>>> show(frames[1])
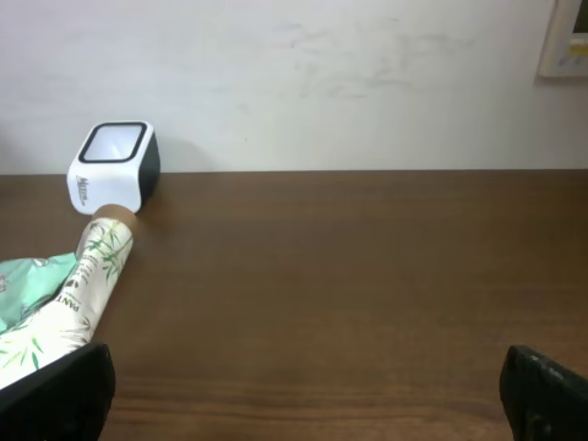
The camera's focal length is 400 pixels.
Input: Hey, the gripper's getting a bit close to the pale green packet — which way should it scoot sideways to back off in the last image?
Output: right
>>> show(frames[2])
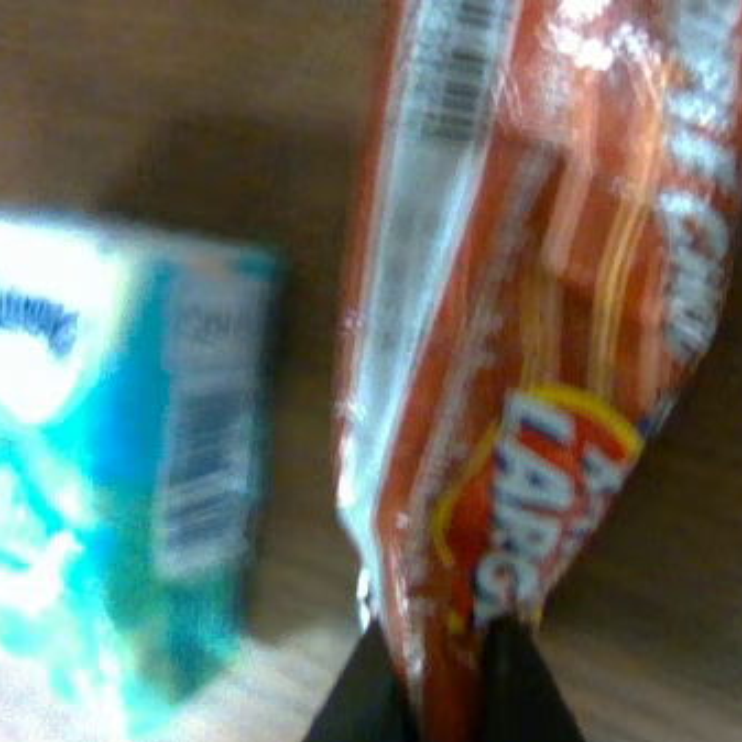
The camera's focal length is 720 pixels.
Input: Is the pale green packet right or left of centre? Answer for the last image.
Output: left
